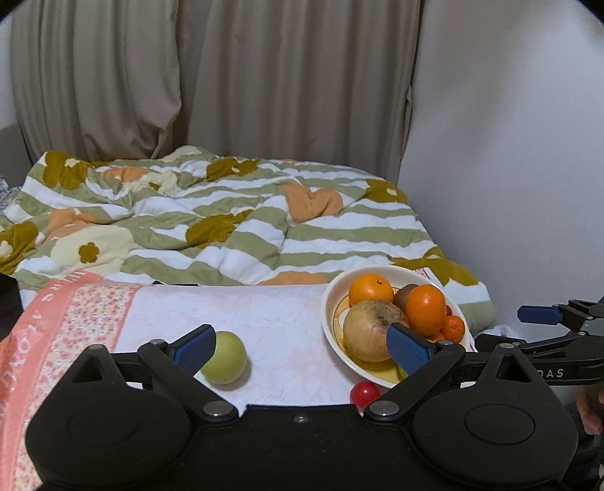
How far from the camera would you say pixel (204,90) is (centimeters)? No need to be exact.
The depth is 107 cm.
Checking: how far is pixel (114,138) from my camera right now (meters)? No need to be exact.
Around 1.05 m.
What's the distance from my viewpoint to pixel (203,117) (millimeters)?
Roughly 1176 mm.
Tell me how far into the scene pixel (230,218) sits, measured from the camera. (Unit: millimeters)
That's 813 mm.
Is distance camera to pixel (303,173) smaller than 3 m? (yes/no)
Yes.
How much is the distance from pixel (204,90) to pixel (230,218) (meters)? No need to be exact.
I'd say 0.76 m.
